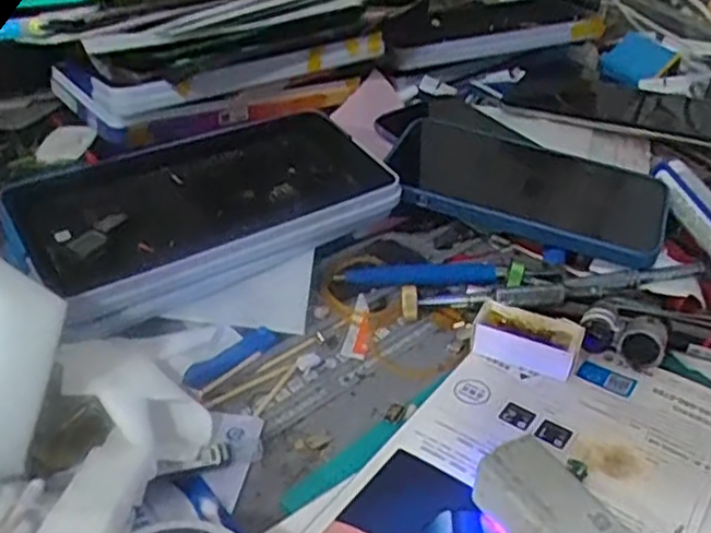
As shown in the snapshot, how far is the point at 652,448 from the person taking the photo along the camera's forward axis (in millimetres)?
294

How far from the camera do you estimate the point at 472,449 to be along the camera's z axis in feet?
0.943

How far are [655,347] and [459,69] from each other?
30.1 cm

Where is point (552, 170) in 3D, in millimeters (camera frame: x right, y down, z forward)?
(130, -63, 475)

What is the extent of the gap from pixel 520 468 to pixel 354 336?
0.124 m

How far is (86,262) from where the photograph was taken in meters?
0.341

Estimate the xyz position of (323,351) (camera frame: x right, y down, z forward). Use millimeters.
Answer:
(-15, 40, 348)

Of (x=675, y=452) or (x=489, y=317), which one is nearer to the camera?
(x=675, y=452)

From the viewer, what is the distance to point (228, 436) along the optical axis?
0.298 metres

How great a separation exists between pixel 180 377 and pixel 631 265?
0.237 meters

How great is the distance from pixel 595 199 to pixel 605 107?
318mm

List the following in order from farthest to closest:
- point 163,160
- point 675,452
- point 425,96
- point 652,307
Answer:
point 425,96, point 163,160, point 652,307, point 675,452

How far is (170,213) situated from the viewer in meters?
0.373

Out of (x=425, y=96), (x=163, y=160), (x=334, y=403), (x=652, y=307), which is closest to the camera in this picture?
(x=334, y=403)

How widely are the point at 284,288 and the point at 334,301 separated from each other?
0.027 meters

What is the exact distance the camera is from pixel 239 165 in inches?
15.91

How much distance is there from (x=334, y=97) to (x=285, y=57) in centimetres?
5.8

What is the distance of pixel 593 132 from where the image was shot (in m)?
0.485

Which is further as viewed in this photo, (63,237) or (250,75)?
(250,75)

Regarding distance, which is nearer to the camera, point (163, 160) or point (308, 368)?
point (308, 368)

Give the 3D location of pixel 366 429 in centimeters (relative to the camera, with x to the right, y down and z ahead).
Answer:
(0.5, 7.0, 31.2)

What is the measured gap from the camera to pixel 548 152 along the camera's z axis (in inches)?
18.13

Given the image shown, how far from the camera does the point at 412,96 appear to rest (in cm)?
53.2
